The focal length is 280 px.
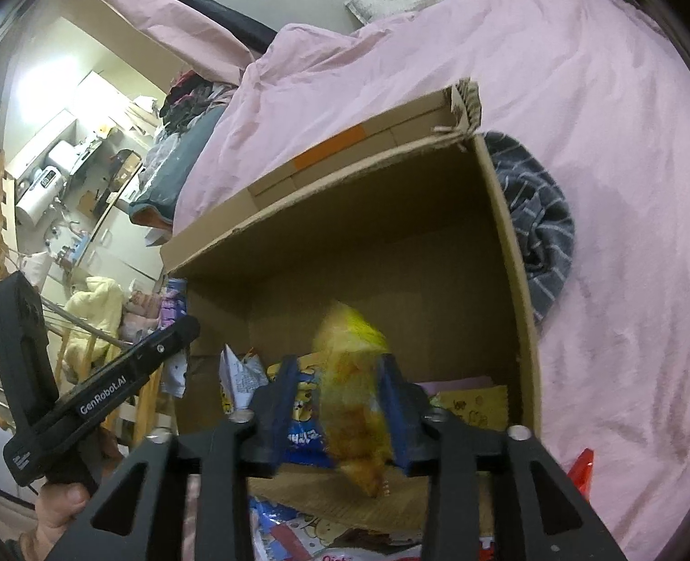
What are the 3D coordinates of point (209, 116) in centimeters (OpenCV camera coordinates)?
(-36.5, -45.3, 61.0)

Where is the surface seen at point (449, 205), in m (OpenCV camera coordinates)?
(0.067, -0.048, 0.166)

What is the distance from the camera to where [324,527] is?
0.444 feet

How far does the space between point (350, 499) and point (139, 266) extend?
2617mm

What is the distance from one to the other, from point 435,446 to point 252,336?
0.27 metres

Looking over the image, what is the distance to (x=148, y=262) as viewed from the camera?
82.69 inches

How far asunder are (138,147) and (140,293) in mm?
1552

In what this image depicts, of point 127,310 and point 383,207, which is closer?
point 383,207

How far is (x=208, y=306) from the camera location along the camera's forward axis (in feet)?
0.88

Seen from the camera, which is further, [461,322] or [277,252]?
[277,252]

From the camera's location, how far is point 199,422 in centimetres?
22.0

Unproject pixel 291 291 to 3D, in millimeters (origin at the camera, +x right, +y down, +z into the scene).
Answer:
(-53, 11, 277)

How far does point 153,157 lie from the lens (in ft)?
2.33

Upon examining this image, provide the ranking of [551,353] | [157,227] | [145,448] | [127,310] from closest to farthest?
[145,448] → [551,353] → [157,227] → [127,310]

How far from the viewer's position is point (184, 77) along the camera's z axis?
71.9 cm

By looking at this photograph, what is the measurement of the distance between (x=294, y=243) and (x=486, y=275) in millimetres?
141

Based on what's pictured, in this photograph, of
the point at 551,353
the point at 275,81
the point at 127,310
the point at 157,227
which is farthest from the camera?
the point at 127,310

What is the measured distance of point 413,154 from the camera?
116 mm

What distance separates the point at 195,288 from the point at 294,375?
0.695ft

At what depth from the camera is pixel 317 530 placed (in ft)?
0.44

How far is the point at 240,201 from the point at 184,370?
0.813 feet

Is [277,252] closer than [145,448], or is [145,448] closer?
[145,448]

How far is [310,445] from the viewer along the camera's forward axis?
0.597 ft
